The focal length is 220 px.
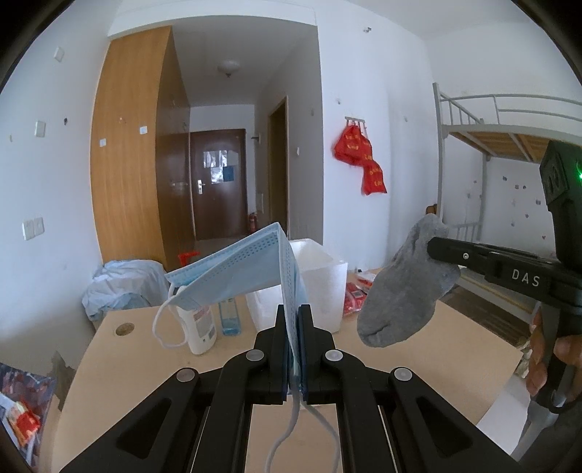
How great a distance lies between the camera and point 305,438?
0.734 ft

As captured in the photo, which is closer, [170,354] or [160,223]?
[170,354]

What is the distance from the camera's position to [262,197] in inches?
140.13

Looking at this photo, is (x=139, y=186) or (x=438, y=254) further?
(x=139, y=186)

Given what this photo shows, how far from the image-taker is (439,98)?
3.460 ft

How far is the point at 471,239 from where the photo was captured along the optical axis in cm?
171.1

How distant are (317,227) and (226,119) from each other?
3.053 m

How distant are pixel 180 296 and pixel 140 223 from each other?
5.396 ft

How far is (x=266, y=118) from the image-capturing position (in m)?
2.827

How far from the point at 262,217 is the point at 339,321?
3416mm

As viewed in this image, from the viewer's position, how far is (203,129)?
3.355m

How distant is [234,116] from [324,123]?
2.783 meters

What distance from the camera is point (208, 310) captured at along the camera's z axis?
15.68 inches

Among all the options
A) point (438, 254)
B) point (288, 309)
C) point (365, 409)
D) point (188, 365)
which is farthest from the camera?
point (188, 365)

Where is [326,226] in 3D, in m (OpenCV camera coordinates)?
(0.272, -0.216, 1.785)

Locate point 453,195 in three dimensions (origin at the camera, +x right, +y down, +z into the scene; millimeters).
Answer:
(1799, -640, 1967)

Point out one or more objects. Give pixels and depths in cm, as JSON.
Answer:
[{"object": "blue face mask", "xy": [240, 271], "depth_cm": 14.1}, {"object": "sock", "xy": [404, 298], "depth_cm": 19.3}]

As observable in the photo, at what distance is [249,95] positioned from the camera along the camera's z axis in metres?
3.017
